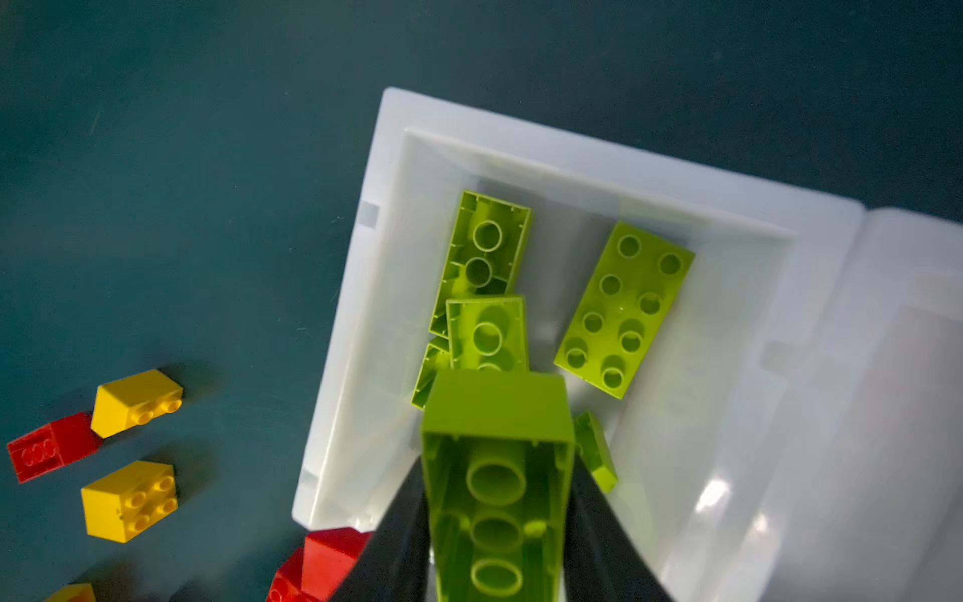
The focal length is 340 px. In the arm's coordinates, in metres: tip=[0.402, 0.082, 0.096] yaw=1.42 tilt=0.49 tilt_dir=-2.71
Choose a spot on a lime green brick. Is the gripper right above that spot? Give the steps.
Lime green brick: at (486, 320)
Going straight down, the gripper lands at: (479, 469)
Gap right in the image: about -0.008 m (measured parallel to the ground, though from here the point appears right of the landing spot)
Gap up in the image: about 0.032 m
Image right, in the arm's axes = (cos(yaw), sin(yaw)) = (cos(1.42), sin(1.42)) = (0.150, 0.989)
Image up, in the arm's axes = (-sin(yaw), cos(yaw)) = (-0.989, 0.150)
Move = gap right * image right + gap up * image up = -0.008 * (0.150, 0.989) + 0.032 * (-0.989, 0.150) = (-0.033, -0.003) m
Goal = tip + move = (0.402, 0.082) + (-0.033, -0.003) = (0.369, 0.079) m
Length of the move = sqrt((-0.033)^2 + (-0.003)^2) = 0.033 m
Lined up (within 0.02 m)? 0.033 >= 0.02, so no
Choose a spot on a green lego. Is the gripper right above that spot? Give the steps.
Green lego: at (496, 425)
Going straight down, the gripper lands at: (479, 469)
Gap right in the image: about 0.010 m
Gap up in the image: about 0.023 m
Image right, in the arm's axes = (cos(yaw), sin(yaw)) = (cos(1.42), sin(1.42)) = (0.150, 0.989)
Image up, in the arm's axes = (-sin(yaw), cos(yaw)) = (-0.989, 0.150)
Move = gap right * image right + gap up * image up = 0.010 * (0.150, 0.989) + 0.023 * (-0.989, 0.150) = (-0.021, 0.013) m
Goal = tip + move = (0.402, 0.082) + (-0.021, 0.013) = (0.381, 0.095) m
Length of the move = sqrt((-0.021)^2 + 0.013^2) = 0.025 m
Lined up (within 0.02 m)? 0.025 >= 0.02, so no
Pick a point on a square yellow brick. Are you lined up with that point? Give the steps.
Square yellow brick: at (128, 500)
Going straight down, the gripper lands at: (479, 469)
Gap right in the image: about -0.257 m
Gap up in the image: about -0.095 m
Image right, in the arm's axes = (cos(yaw), sin(yaw)) = (cos(1.42), sin(1.42)) = (0.150, 0.989)
Image up, in the arm's axes = (-sin(yaw), cos(yaw)) = (-0.989, 0.150)
Move = gap right * image right + gap up * image up = -0.257 * (0.150, 0.989) + (-0.095) * (-0.989, 0.150) = (0.055, -0.268) m
Goal = tip + move = (0.402, 0.082) + (0.055, -0.268) = (0.457, -0.186) m
Length of the move = sqrt(0.055^2 + (-0.268)^2) = 0.274 m
Lined up (within 0.02 m)? 0.274 >= 0.02, so no
